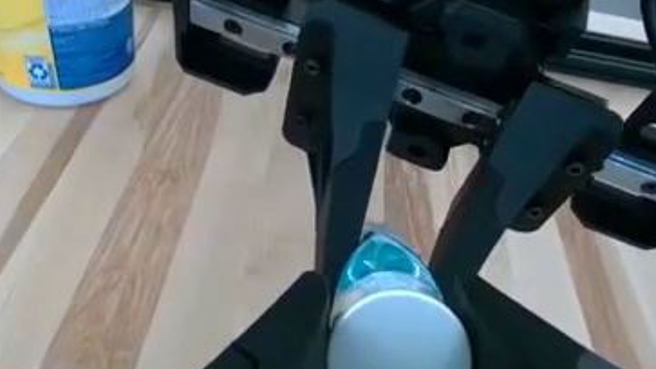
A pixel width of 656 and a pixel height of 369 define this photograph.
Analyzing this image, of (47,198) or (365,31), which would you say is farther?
(47,198)

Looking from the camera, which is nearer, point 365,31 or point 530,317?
point 530,317

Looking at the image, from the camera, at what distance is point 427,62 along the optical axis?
0.182m

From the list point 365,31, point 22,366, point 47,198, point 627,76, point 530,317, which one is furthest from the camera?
point 627,76

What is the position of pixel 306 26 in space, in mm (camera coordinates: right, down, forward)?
(-6, -44, 164)

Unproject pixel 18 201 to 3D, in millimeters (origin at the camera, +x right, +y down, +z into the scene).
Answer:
(-196, 11, 372)

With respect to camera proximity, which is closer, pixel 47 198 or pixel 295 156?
pixel 47 198

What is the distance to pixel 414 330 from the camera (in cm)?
8.9

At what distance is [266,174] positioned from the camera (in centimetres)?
42.8

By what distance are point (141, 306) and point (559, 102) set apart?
0.840 feet

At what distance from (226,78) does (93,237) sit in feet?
0.648

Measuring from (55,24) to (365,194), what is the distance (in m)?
0.335

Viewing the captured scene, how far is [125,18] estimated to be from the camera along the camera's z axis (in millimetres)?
439

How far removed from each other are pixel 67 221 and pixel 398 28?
11.12 inches

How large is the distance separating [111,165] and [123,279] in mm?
101

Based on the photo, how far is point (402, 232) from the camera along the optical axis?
405mm

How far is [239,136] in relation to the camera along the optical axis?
45.5 centimetres

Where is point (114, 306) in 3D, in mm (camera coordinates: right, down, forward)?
(-119, 68, 327)

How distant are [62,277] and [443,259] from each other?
0.264 meters

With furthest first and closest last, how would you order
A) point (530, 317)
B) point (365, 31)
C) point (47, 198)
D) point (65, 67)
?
point (65, 67) → point (47, 198) → point (365, 31) → point (530, 317)

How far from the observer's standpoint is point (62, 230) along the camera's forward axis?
0.361 m

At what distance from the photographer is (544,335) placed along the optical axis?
7.8 cm

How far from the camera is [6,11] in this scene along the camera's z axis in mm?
393
